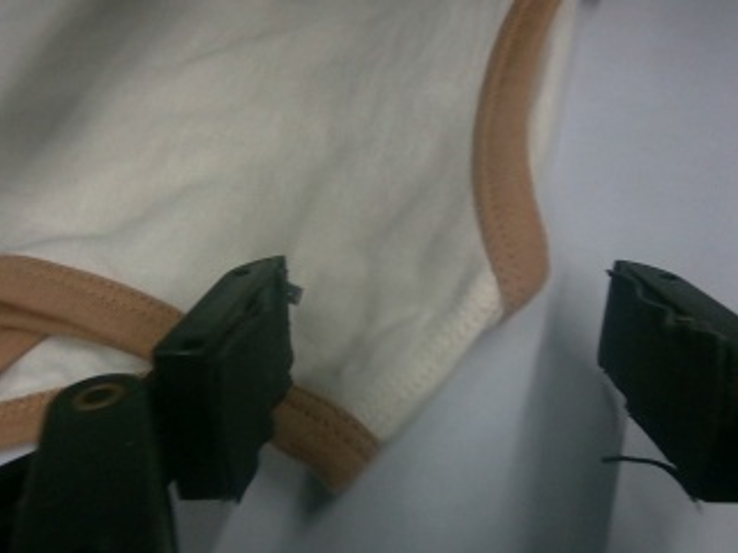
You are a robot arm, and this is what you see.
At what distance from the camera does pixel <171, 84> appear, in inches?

5.8 inches.

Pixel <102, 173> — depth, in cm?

13.7 centimeters.

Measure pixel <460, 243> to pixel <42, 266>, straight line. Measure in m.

0.098 meters.

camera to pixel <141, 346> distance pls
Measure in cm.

10.4 centimeters.

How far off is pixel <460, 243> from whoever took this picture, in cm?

11.8 centimeters.

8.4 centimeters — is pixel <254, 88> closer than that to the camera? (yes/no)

No.

